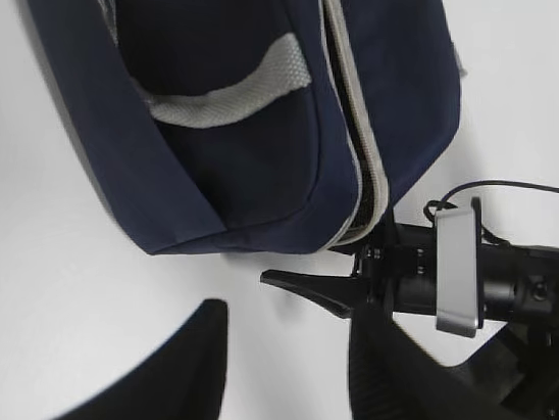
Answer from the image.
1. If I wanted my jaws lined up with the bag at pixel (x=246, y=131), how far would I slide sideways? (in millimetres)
Left 19 millimetres.
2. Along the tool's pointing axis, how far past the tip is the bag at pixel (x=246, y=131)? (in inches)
About 4.1 inches.
